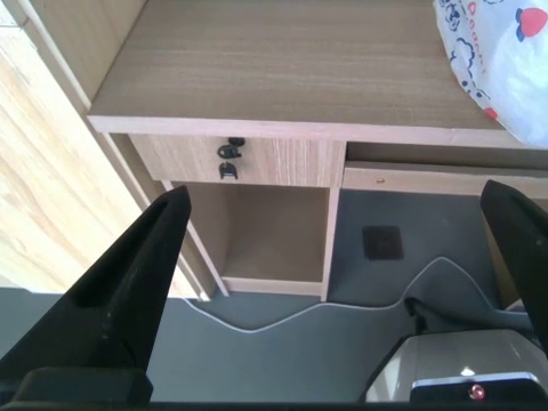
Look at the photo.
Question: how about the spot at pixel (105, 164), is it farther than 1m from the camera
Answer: nope

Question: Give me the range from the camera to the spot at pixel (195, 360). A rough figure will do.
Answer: 1.01m

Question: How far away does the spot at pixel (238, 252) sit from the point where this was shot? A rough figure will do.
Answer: 1.05m

